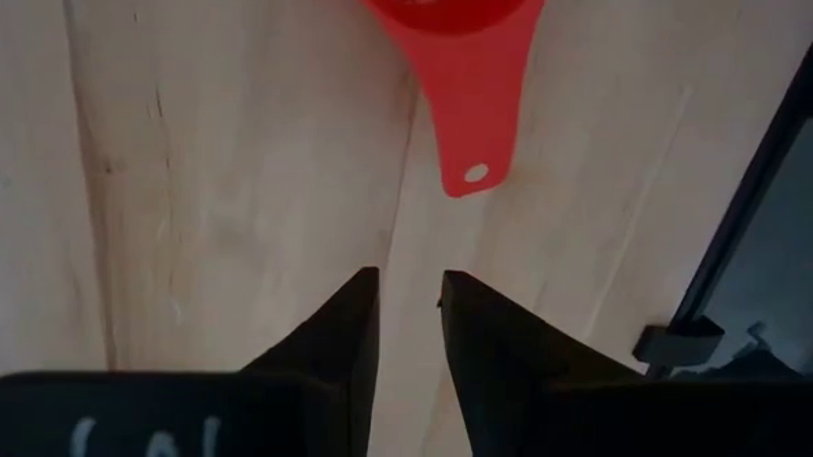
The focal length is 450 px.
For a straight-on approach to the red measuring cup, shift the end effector 1.9 centimeters to the right and 7.1 centimeters up.
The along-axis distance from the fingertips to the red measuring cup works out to 8.2 centimeters.
